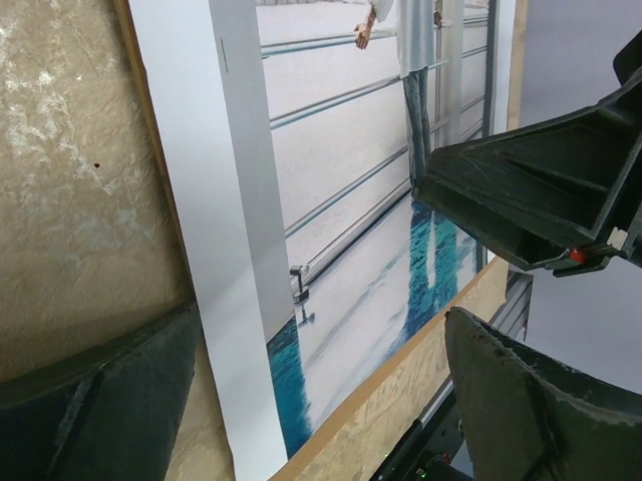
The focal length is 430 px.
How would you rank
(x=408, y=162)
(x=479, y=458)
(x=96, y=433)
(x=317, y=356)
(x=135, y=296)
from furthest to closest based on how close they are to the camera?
(x=408, y=162)
(x=317, y=356)
(x=135, y=296)
(x=479, y=458)
(x=96, y=433)

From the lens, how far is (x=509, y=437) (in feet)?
0.29

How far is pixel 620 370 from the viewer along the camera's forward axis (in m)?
0.48

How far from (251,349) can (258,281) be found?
29 mm

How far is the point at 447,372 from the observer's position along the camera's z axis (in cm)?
36.6

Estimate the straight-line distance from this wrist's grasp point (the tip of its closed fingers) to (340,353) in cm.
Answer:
8.6

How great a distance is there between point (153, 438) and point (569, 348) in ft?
1.79

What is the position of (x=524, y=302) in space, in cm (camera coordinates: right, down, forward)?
(25.6, 7.8, 52.6)

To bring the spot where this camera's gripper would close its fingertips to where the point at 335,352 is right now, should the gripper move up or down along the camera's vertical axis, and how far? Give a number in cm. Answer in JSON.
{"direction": "down", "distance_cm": 3.2}

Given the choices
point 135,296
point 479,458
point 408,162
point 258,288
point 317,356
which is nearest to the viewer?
point 479,458

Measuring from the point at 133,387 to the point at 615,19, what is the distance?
0.46 metres

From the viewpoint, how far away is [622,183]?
0.18 metres

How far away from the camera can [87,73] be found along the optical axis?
4.55 inches

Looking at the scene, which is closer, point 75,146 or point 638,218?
point 75,146

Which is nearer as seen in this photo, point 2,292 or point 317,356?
point 2,292

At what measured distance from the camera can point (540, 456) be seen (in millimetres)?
76

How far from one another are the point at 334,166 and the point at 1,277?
0.13m

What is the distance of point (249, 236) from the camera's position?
16.6 centimetres

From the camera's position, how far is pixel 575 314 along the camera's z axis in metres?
0.50

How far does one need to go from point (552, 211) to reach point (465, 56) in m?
0.13

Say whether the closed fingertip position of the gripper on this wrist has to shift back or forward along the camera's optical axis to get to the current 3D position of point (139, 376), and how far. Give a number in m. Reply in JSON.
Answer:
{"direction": "back", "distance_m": 0.044}

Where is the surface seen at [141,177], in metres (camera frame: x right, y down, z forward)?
(-0.053, -0.019, 0.132)

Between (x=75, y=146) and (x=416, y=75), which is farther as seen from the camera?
(x=416, y=75)

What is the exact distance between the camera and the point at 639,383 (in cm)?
47.2

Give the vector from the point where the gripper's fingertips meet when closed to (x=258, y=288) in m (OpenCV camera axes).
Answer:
(-0.025, -0.007, 0.025)

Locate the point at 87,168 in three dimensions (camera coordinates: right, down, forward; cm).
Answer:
(-6.3, -1.9, 12.0)

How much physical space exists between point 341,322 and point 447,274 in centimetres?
12.3
